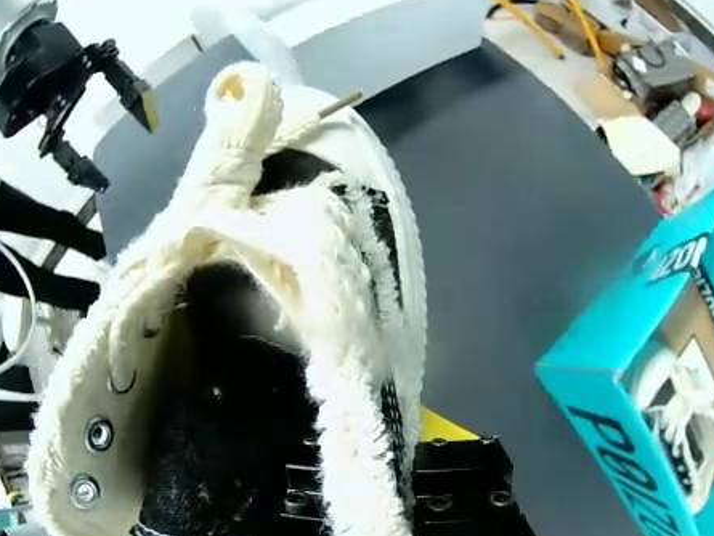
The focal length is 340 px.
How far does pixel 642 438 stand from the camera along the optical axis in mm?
152

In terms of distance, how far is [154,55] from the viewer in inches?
31.59

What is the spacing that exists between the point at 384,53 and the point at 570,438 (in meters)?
0.500

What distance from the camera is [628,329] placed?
189 millimetres

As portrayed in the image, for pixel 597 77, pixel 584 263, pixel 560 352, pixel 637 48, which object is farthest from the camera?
pixel 597 77

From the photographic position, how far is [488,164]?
373mm

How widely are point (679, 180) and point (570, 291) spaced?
1.209 m

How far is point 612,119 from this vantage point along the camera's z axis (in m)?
0.995

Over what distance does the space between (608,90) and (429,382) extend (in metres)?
1.648

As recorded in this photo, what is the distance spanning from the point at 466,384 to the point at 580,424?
13.1cm

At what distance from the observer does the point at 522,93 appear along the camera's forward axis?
0.394 meters

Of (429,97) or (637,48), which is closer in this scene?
(429,97)

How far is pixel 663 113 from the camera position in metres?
0.927

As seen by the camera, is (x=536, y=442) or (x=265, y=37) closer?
(x=536, y=442)

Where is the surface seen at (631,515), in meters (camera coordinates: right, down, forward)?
(0.331, 0.312, 0.230)

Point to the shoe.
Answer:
[289, 307]

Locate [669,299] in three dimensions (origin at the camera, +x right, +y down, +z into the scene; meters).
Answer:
(0.214, 0.019, 0.159)

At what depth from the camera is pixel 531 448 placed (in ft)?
0.939
